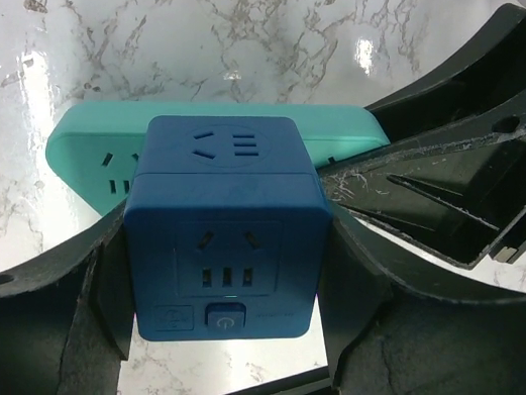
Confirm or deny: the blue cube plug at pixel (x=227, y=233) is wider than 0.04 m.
Yep
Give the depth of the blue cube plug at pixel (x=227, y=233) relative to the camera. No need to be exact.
~11 cm
